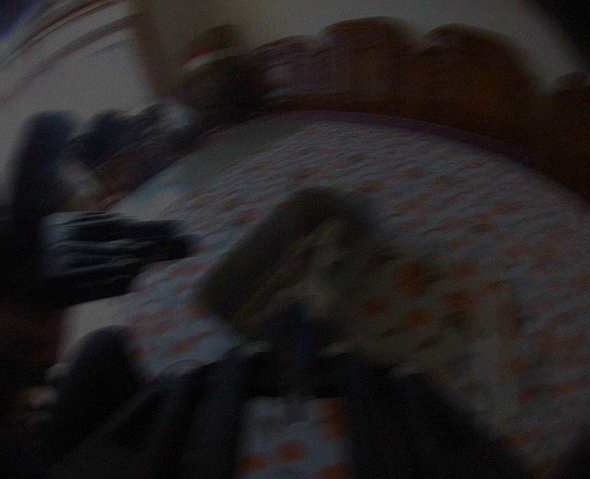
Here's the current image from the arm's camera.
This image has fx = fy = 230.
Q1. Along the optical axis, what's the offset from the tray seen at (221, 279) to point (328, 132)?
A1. About 40.1 cm.

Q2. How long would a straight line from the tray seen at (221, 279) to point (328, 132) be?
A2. About 59.6 cm.

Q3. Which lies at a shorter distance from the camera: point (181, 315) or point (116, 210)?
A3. Point (181, 315).

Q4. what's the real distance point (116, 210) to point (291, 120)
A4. About 112.6 cm.

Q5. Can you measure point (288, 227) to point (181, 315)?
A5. About 18.4 cm.

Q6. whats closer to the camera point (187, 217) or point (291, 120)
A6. Point (187, 217).

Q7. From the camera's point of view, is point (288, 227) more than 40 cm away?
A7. No.

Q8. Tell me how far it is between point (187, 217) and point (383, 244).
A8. About 36.9 cm.

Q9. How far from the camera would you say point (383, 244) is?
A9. About 27.7 cm.

